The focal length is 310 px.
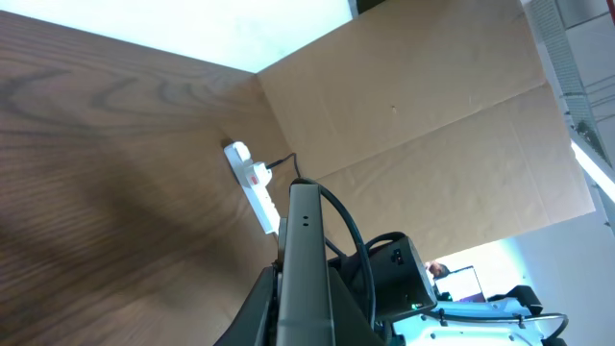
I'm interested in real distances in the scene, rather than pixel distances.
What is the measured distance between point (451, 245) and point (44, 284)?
3.369 ft

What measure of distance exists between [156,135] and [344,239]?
2.364ft

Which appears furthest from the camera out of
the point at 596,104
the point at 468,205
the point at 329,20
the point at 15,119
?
the point at 596,104

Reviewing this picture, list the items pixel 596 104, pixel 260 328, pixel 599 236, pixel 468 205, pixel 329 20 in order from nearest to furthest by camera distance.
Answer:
pixel 260 328 < pixel 329 20 < pixel 468 205 < pixel 596 104 < pixel 599 236

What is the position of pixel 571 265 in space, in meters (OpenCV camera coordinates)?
(2.686, 0.946, 3.176)

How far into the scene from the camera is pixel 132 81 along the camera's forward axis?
1.566 ft

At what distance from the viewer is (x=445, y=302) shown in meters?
0.340

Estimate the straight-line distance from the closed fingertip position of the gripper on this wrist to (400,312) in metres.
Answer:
0.176

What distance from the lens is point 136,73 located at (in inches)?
19.45

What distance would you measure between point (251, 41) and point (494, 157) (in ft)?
2.535

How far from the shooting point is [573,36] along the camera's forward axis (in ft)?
9.090

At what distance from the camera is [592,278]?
316.0 centimetres

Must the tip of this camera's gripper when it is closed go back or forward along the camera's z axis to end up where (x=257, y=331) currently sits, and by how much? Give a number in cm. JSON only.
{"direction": "back", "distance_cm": 3.5}

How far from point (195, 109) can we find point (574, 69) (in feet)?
11.733

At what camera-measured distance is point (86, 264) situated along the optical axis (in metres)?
0.308

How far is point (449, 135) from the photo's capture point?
3.131 ft

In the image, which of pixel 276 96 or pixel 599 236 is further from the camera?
pixel 599 236

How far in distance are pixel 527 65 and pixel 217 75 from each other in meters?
0.841

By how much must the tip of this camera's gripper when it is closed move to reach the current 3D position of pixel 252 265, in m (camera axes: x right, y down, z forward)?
(-0.107, 0.138, 0.488)

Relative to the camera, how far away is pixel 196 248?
1.514 ft

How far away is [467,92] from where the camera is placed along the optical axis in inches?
36.01

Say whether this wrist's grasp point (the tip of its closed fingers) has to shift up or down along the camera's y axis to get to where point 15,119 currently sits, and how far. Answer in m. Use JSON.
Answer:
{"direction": "up", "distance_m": 0.086}

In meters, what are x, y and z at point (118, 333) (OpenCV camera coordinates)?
(-0.192, 0.160, 0.310)

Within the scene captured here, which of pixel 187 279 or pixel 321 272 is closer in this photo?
pixel 321 272

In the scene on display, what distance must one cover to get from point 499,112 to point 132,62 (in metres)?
0.933

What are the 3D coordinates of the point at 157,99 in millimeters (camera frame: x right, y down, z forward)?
(-255, -124, 518)
